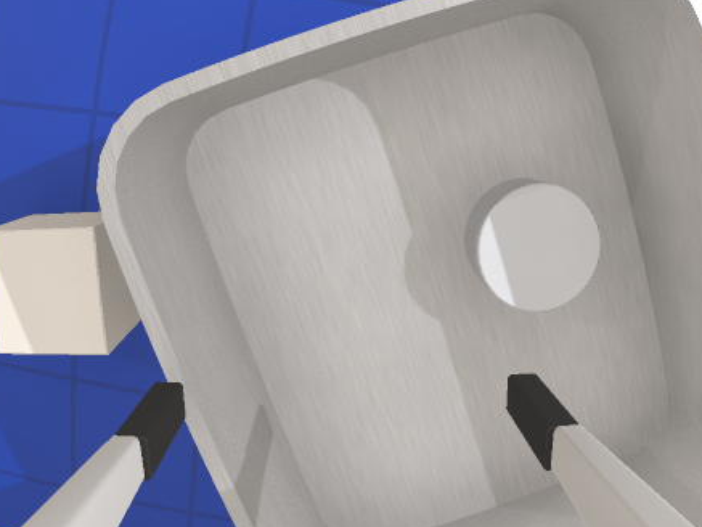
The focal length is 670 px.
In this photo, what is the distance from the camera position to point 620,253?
0.253 m

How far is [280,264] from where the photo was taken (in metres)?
0.249

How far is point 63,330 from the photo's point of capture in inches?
8.27

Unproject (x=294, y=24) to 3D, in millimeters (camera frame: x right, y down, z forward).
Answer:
(-21, -88, 234)

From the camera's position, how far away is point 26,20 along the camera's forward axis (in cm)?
22.9

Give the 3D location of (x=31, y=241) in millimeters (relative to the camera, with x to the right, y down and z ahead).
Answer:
(-106, -7, 204)

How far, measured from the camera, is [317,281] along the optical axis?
9.89 inches

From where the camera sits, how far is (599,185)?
0.247 meters

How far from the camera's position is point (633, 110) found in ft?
0.710

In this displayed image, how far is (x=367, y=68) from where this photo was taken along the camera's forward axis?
0.236 metres
